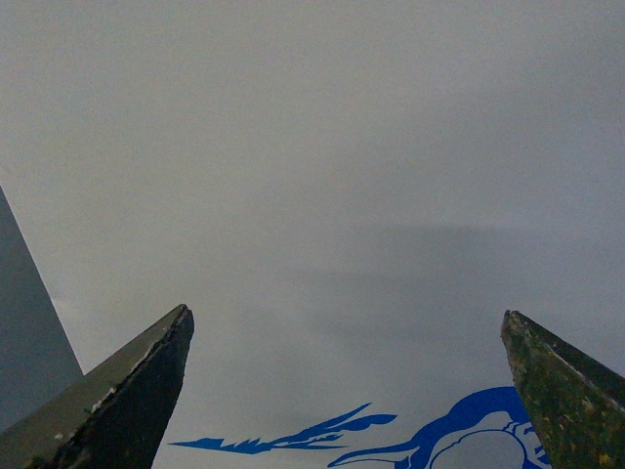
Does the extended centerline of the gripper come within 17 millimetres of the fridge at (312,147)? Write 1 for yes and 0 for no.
0

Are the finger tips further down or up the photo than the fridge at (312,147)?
down

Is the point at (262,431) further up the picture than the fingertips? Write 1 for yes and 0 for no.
0

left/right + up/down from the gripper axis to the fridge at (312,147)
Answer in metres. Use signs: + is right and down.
-0.008, -0.030

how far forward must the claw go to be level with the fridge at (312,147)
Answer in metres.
0.056

